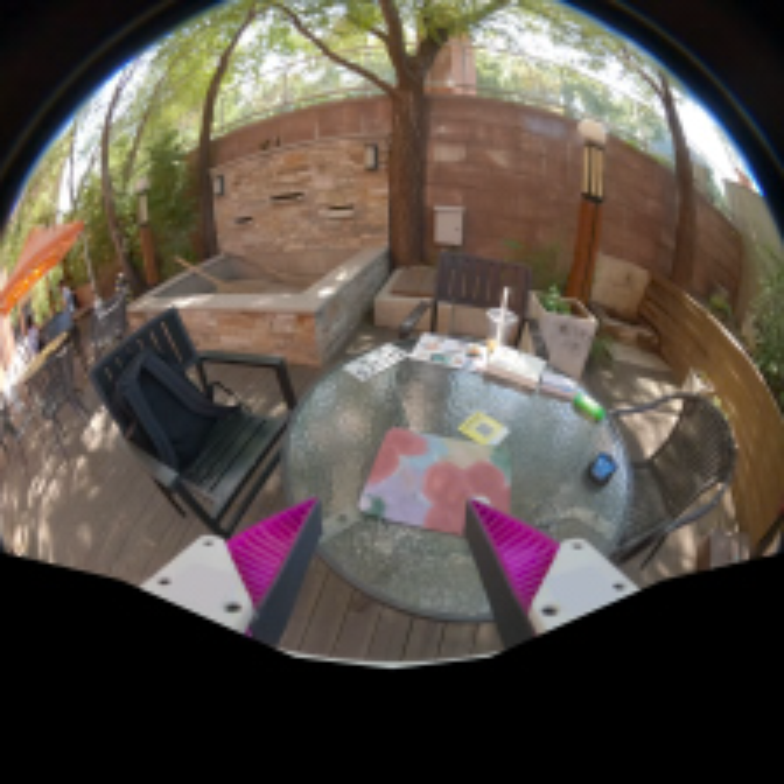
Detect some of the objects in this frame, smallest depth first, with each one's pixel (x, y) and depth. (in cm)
- floral placemat: [421, 481], 51.8 cm
- yellow sticky note: [481, 428], 62.5 cm
- green object: [586, 407], 66.2 cm
- black backpack: [166, 414], 81.8 cm
- plastic cup with straw: [495, 316], 82.4 cm
- black metal chair: [243, 449], 92.8 cm
- black metal chair: [467, 281], 141.6 cm
- white planter: [568, 337], 177.5 cm

